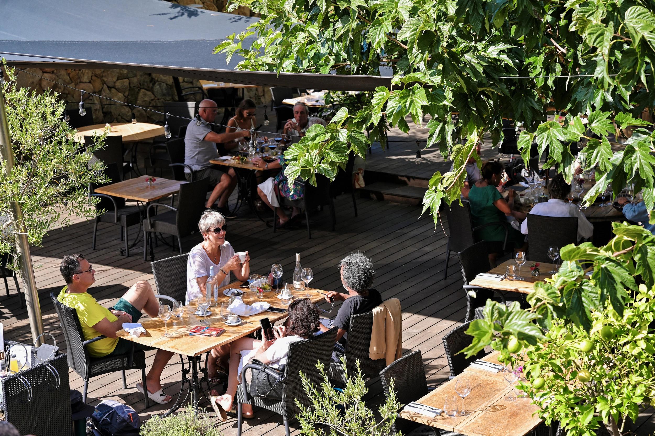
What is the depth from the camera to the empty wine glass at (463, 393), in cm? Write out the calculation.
Edges: (460, 378), (467, 415)
Actual size parallel to the image plane ≈ 20.4 cm
Size in pixels = √((467 − 460)² + (415 − 378)²) = 38 px
Focal length ≈ 690 px
Distance from the camera = focal length × actual size ÷ size in pixels = 690 × 20.4 ÷ 38 = 370.4 cm
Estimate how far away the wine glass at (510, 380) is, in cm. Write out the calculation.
Edges: (510, 365), (512, 401)
Actual size parallel to the image plane ≈ 20.0 cm
Size in pixels = √((512 − 510)² + (401 − 365)²) = 36 px
Distance from the camera = focal length × actual size ÷ size in pixels = 690 × 20.0 ÷ 36 = 383.3 cm
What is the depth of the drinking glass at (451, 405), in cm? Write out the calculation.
Edges: (451, 394), (451, 416)
Actual size parallel to the image plane ≈ 12.0 cm
Size in pixels = 416 − 394 = 22 px
Distance from the camera = focal length × actual size ÷ size in pixels = 690 × 12.0 ÷ 22 = 376.4 cm
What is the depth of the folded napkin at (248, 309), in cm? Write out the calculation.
Edges: (230, 304), (265, 310)
Actual size parallel to the image plane ≈ 25.9 cm
Size in pixels = √((265 − 230)² + (310 − 304)²) = 36 px
Distance from the camera = focal length × actual size ÷ size in pixels = 690 × 25.9 ÷ 36 = 496.4 cm
